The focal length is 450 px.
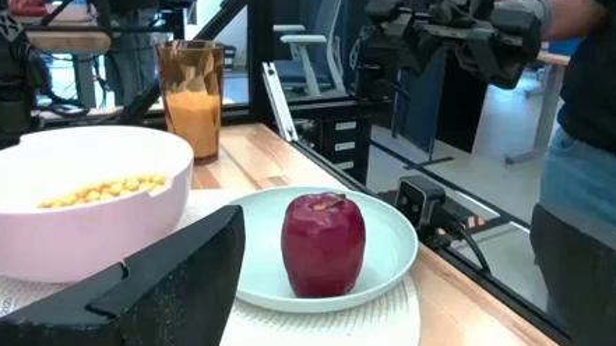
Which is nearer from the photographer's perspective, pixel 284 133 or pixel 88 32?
pixel 284 133

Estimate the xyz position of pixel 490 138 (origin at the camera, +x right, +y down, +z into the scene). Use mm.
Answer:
(1511, -282, 3602)

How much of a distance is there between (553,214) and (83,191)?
45.6 cm

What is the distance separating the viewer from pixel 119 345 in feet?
0.21

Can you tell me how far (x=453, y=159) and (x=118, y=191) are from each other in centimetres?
315.3

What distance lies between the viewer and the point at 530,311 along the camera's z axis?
0.36 m

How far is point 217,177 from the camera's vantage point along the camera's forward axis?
23.92 inches

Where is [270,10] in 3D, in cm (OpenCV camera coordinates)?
(-6.4, -28.0, 77.0)

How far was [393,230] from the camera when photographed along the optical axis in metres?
0.44

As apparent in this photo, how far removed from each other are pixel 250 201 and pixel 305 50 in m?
3.08

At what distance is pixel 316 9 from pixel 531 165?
6.780ft

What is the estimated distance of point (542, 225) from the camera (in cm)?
9.9

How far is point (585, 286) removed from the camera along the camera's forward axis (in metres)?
0.08

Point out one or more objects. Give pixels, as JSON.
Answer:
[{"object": "glass", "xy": [192, 98]}]

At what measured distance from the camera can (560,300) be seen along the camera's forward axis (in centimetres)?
9.2

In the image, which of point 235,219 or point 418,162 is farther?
point 418,162

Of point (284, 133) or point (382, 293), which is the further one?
point (284, 133)

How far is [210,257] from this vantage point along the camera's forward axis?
89 mm
